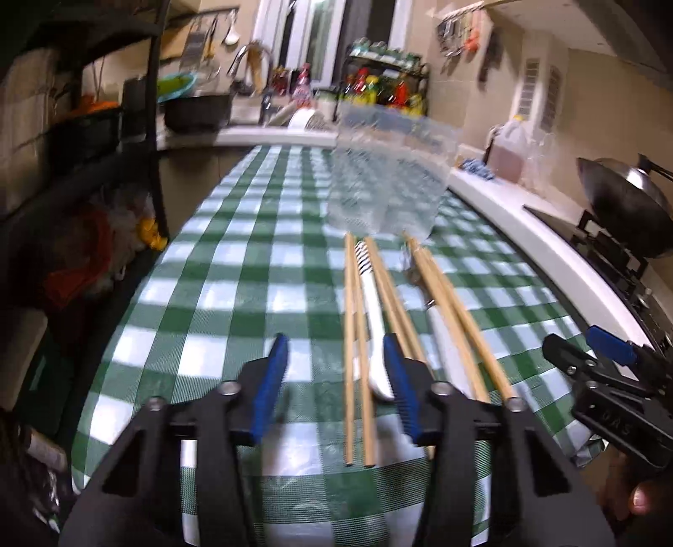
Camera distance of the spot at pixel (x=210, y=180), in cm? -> Around 69.8 cm.
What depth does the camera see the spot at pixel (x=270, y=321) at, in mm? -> Around 186 mm.
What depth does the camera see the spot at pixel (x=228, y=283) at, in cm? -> Around 20.9 cm.
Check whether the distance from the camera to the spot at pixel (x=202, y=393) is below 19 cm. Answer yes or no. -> Yes.
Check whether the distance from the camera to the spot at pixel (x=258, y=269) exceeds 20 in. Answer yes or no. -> No.
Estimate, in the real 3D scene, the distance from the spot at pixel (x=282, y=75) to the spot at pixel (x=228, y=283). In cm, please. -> Around 123.0 cm.
